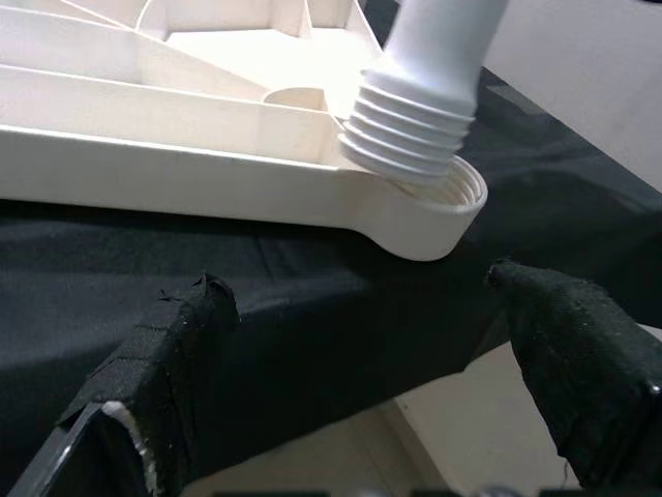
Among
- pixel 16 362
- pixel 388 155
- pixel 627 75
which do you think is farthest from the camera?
pixel 627 75

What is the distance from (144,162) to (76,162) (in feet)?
0.079

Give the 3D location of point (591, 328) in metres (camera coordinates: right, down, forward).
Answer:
(0.044, 0.014, 0.071)

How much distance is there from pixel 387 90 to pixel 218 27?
23.3cm

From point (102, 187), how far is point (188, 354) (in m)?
0.113

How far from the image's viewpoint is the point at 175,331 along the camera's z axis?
0.242 ft

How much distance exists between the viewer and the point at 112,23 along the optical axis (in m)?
0.230

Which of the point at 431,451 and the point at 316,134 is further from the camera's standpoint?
the point at 431,451

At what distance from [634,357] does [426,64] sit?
4.74 inches

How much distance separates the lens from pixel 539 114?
35.0 centimetres

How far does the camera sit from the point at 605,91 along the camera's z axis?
0.400 metres

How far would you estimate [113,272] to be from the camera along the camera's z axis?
0.486 ft

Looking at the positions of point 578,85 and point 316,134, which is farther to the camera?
point 578,85

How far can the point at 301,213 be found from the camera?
17.8 cm

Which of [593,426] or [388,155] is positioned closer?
[593,426]

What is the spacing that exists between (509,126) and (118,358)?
31.1 cm

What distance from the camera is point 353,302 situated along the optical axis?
169 mm

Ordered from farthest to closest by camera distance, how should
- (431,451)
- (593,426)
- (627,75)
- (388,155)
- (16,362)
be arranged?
1. (431,451)
2. (627,75)
3. (388,155)
4. (16,362)
5. (593,426)

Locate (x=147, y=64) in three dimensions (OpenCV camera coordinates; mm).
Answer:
(-102, -99, 226)

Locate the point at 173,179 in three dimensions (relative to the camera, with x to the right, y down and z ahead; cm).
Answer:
(-6.3, -2.6, 16.3)

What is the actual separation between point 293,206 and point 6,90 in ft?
0.403

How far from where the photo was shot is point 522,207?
0.235m

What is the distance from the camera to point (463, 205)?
173mm
